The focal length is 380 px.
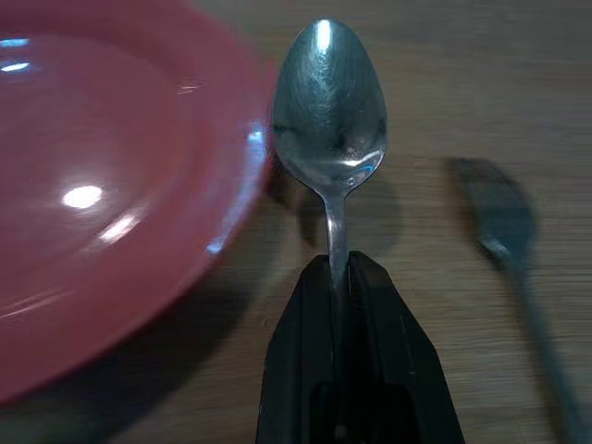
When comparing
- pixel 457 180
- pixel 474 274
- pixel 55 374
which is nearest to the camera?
pixel 55 374

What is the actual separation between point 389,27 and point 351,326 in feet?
0.65

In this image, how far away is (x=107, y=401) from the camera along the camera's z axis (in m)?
0.09

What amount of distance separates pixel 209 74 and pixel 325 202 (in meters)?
0.08

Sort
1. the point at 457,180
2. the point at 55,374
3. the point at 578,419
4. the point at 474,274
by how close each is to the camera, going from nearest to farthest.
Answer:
the point at 55,374 → the point at 578,419 → the point at 474,274 → the point at 457,180

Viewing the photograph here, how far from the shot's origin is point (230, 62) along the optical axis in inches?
6.08

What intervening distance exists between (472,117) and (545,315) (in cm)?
9.9

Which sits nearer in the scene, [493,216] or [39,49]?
[493,216]

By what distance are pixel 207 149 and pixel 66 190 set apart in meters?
0.05

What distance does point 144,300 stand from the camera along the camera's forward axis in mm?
91

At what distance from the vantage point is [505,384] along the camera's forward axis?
4.15 inches

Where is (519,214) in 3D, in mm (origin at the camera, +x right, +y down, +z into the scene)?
(87, 1, 145)

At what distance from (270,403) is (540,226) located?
13.0 centimetres

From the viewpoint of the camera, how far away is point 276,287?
11.6 centimetres

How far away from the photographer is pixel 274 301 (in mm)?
114

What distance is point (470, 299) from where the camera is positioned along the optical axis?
12.0 cm

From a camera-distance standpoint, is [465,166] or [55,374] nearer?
[55,374]

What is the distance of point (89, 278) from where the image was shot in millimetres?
101

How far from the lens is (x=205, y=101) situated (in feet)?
0.48

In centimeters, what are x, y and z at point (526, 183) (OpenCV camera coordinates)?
(9.6, -1.1, 15.6)

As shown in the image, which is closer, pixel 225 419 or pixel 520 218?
pixel 225 419

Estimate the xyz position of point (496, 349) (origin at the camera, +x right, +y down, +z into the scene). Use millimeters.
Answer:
(60, 42, 111)

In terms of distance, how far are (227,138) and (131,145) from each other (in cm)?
3.8
